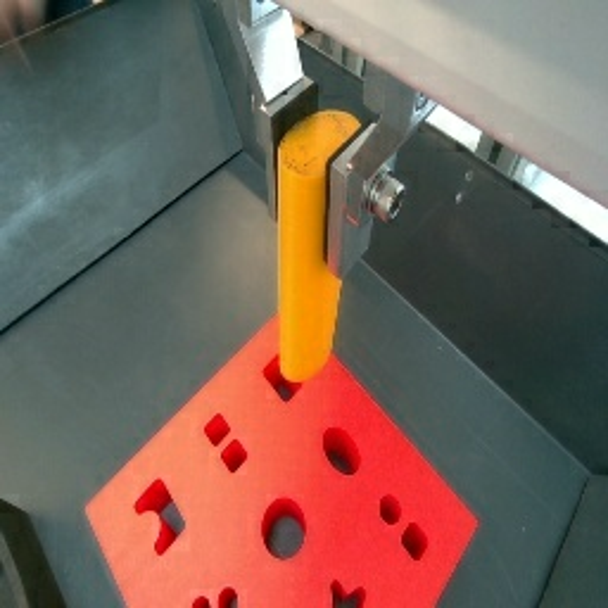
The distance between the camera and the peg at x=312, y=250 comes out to 13.9 centimetres.
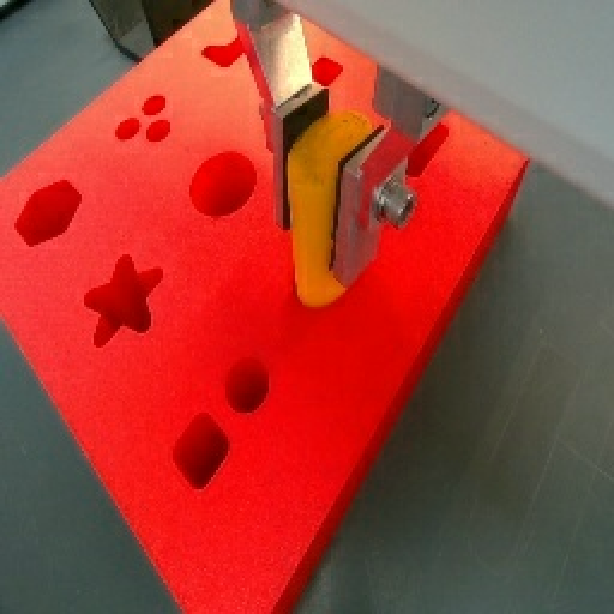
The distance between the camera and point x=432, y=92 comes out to 6.9 centimetres.
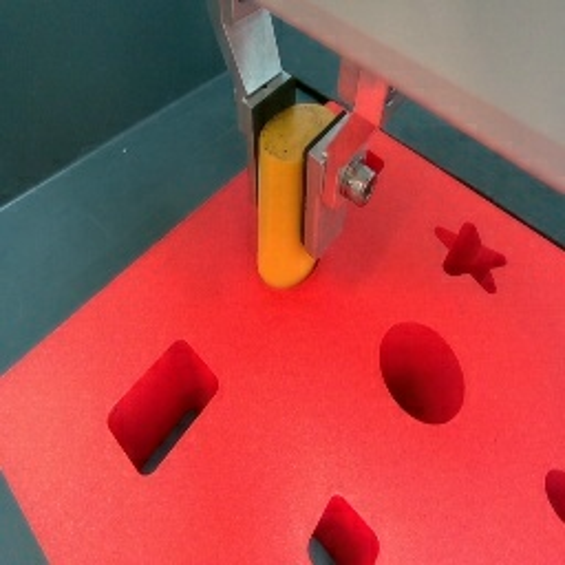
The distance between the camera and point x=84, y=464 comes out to 11.1 centimetres.
